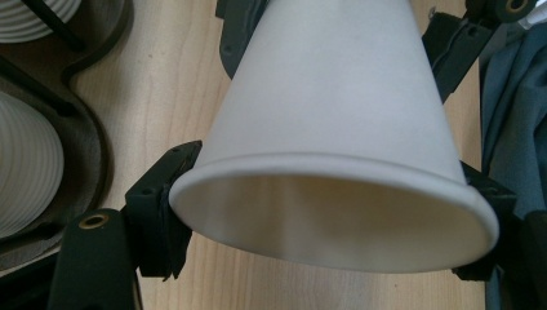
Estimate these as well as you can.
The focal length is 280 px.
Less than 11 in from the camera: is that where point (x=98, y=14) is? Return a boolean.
true
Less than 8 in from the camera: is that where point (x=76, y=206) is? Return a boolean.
true
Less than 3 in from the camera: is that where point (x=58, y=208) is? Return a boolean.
false
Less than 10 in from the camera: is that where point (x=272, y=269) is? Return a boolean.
true
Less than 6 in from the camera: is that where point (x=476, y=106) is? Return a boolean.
false
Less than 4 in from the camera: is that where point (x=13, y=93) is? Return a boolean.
false
